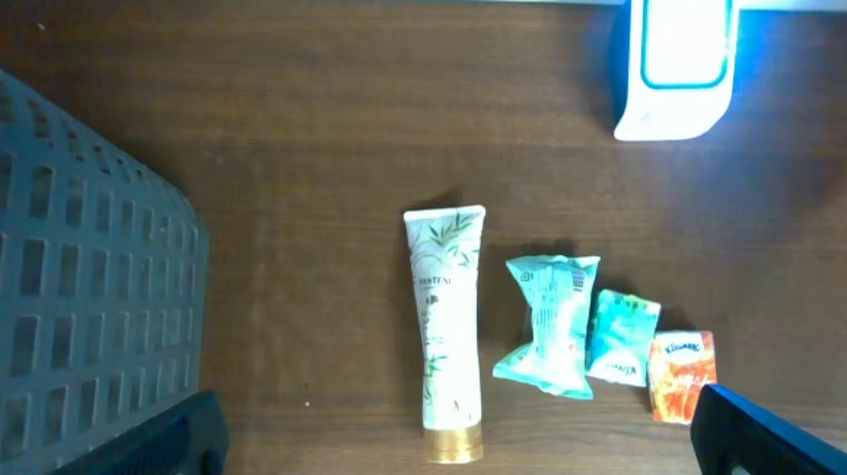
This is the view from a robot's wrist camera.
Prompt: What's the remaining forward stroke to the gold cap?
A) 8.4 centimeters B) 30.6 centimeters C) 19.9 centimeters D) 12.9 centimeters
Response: C

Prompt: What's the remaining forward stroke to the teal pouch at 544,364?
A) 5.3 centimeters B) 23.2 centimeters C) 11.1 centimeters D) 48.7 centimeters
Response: B

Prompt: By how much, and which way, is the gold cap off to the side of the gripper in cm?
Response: left: 0.7 centimeters

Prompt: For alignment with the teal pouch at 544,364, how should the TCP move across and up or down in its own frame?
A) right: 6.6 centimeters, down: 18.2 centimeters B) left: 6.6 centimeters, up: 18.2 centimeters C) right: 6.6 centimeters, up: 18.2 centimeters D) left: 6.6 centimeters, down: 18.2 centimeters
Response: A

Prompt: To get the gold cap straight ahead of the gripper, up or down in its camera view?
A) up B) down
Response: B

